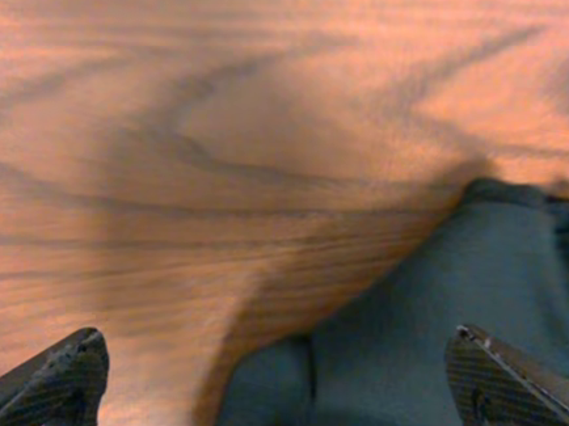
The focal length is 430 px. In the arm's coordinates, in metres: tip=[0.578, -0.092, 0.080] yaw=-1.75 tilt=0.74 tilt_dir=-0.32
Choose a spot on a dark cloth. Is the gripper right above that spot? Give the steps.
Dark cloth: at (513, 271)
Spot straight below the gripper: (250, 335)
Offset right in the picture ≈ 0.108 m
Offset up in the picture ≈ 0.027 m
Picture right, in the arm's axes = (cos(yaw), sin(yaw)) = (cos(-1.75), sin(-1.75)) = (-0.178, -0.984)
Picture up, in the arm's axes = (-sin(yaw), cos(yaw)) = (0.984, -0.178)
Move = offset right × picture right + offset up × picture up = 0.108 × (-0.178, -0.984) + 0.027 × (0.984, -0.178) = (0.007, -0.111) m
New position = tip + move = (0.578, -0.092) + (0.007, -0.111) = (0.585, -0.203) m
Length of the move = √(0.007² + (-0.111)²) = 0.111 m
Lined up (within 0.02 m)? 0.111 ≥ 0.02, so no
